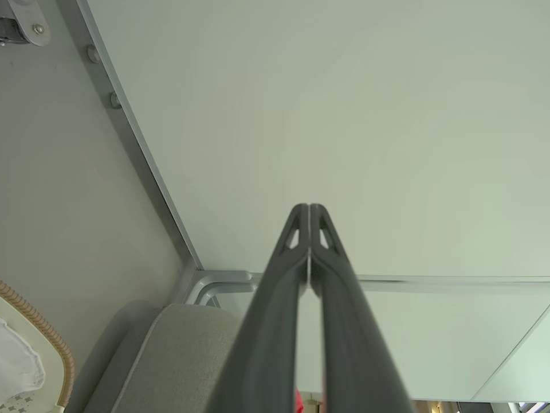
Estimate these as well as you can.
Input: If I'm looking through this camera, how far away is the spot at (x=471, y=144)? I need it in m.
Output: 0.512 m.
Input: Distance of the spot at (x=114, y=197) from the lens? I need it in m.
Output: 0.676 m.
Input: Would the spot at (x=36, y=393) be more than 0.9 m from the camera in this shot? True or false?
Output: False.
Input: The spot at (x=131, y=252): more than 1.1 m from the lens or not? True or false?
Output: False.
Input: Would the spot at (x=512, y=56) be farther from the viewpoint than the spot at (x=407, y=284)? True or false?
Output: False.
